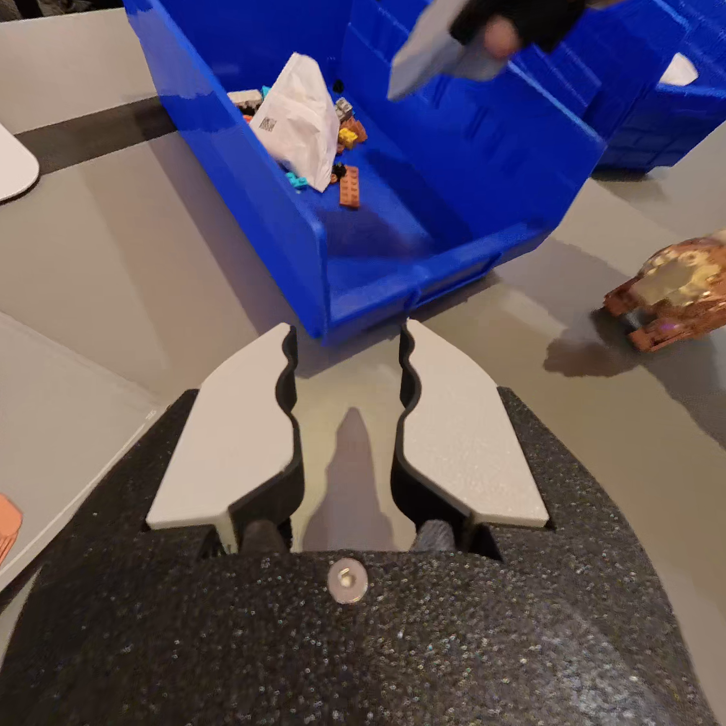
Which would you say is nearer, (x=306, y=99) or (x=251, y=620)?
(x=251, y=620)

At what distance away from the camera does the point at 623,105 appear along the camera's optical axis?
0.455 m

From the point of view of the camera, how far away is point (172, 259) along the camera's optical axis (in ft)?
0.721

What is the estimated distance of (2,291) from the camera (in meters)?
0.184

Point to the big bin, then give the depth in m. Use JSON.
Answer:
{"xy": [227, 131], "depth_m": 0.157}

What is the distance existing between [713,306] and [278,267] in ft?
0.836

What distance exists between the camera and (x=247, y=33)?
276 mm

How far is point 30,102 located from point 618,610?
0.429 m

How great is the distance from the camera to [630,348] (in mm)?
290

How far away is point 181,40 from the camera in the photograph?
15.5 centimetres

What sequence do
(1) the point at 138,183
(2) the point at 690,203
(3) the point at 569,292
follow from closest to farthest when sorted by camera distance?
(1) the point at 138,183, (3) the point at 569,292, (2) the point at 690,203

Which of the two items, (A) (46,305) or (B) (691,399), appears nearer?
(A) (46,305)

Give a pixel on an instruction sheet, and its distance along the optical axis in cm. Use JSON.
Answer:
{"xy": [48, 427], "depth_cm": 16.0}

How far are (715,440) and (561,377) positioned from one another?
0.129 metres

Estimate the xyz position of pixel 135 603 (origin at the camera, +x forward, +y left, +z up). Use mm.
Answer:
(47, 32, -34)

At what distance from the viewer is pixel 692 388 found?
0.287 m

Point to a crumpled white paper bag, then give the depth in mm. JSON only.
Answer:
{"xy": [301, 122], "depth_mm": 262}

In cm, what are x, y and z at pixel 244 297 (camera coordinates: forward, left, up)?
(22.2, 8.1, 4.5)

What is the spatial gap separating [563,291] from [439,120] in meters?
0.181

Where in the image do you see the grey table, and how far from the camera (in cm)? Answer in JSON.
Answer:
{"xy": [131, 253], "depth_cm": 21.4}

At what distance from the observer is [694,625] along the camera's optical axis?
0.672ft
